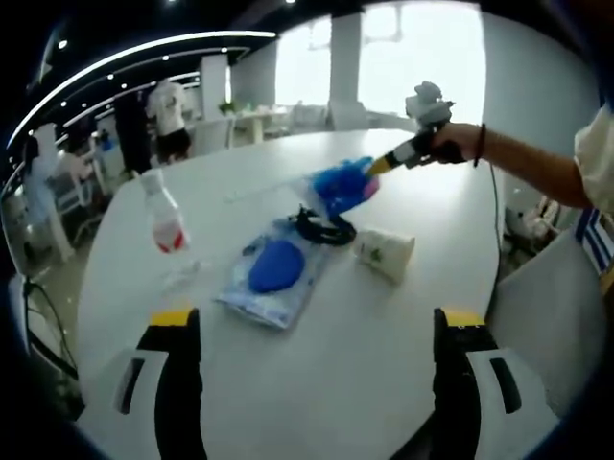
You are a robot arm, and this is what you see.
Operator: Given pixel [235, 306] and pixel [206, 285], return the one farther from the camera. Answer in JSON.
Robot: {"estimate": "pixel [206, 285]"}
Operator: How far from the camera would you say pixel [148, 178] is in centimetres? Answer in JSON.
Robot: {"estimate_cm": 18.4}
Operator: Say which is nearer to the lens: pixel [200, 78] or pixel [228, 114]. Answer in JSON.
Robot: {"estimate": "pixel [228, 114]"}
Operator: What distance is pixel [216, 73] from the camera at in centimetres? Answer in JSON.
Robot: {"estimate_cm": 379.2}
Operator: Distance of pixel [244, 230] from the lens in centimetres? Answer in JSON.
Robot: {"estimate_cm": 38.3}
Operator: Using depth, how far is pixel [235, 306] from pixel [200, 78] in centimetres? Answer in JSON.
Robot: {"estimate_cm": 601.2}
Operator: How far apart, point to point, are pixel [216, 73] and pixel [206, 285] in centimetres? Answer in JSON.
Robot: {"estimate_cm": 596.8}
